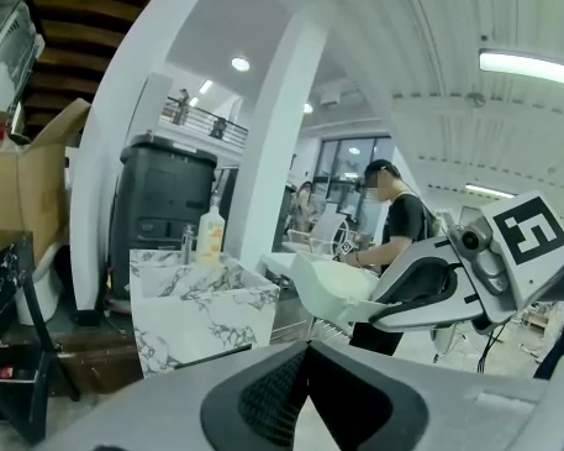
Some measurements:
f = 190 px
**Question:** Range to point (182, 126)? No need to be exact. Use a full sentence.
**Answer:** In camera coordinates, point (182, 126) has a depth of 4.80 m.

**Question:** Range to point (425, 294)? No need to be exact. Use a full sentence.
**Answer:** In camera coordinates, point (425, 294) has a depth of 0.17 m.

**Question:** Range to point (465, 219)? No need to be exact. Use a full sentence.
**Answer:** In camera coordinates, point (465, 219) has a depth of 3.59 m.

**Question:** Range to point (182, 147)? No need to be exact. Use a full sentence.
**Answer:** In camera coordinates, point (182, 147) has a depth of 0.95 m.

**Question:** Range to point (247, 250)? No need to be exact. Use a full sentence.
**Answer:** In camera coordinates, point (247, 250) has a depth of 1.07 m.

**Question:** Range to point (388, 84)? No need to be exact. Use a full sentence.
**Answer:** In camera coordinates, point (388, 84) has a depth of 1.76 m.

